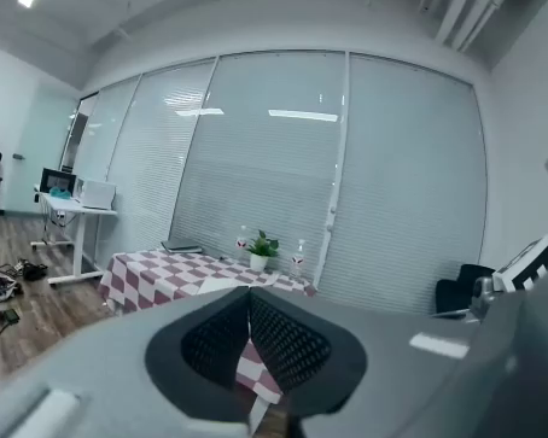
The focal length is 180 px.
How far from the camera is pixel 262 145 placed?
1.162m

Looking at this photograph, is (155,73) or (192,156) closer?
(192,156)

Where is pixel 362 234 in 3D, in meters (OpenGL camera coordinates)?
(0.526, -0.098, -1.054)

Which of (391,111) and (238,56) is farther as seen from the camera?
(238,56)

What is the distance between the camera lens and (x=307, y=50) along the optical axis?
3.624 feet

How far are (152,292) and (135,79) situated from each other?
8.118ft

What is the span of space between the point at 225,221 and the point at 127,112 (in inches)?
69.57

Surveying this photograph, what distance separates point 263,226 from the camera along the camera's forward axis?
115.3 centimetres

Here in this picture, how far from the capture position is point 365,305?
1.039 meters

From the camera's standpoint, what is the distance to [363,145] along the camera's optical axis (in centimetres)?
105.5

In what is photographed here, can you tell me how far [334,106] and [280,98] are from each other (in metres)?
0.386

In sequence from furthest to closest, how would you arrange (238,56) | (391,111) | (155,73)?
(155,73) → (238,56) → (391,111)

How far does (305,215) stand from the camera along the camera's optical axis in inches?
43.75

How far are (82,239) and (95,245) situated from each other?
426mm

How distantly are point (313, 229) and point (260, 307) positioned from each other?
103.2 centimetres

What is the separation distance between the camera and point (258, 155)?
1166mm

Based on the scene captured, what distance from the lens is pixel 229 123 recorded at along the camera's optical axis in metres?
1.205

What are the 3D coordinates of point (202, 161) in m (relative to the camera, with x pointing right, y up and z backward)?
(-0.529, 0.429, -1.237)

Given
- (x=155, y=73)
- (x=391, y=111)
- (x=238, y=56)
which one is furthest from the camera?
(x=155, y=73)

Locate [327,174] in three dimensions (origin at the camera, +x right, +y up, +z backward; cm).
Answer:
(33.4, 26.9, -109.2)

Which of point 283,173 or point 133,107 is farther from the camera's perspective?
point 133,107

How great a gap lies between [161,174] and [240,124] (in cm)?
77.7

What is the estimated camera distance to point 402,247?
3.316 feet
